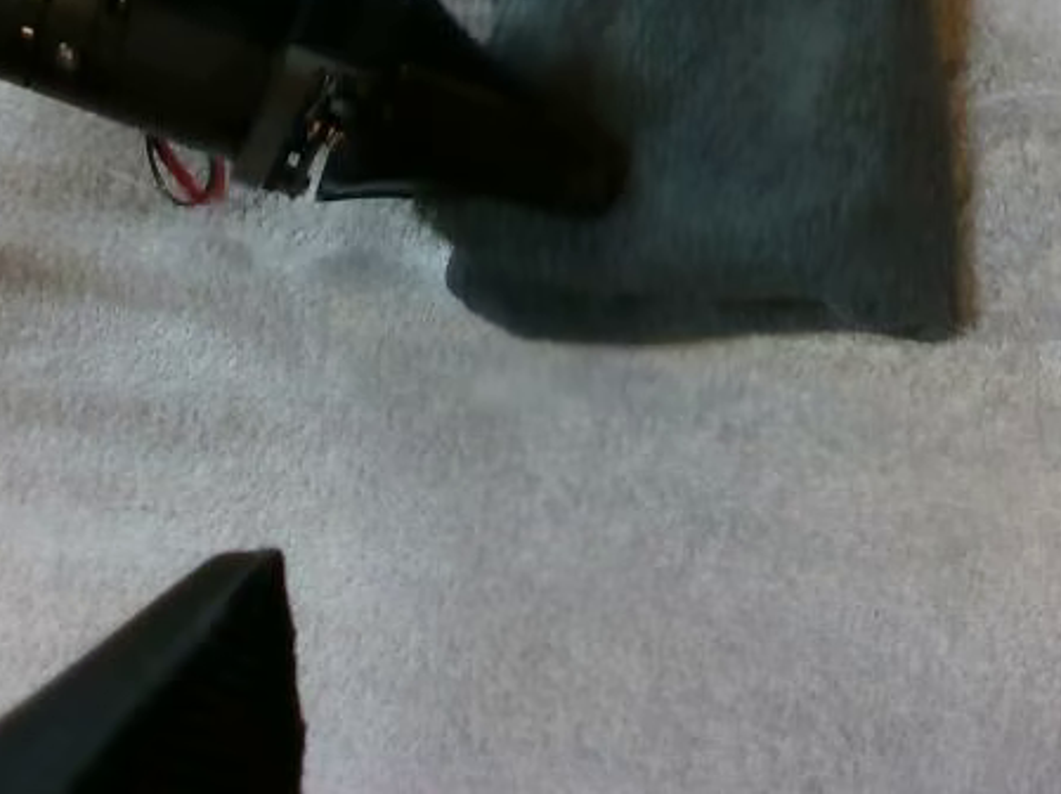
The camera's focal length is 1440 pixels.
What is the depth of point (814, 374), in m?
0.34
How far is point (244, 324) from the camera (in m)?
0.41
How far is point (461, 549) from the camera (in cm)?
36.3
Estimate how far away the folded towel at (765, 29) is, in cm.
36.6
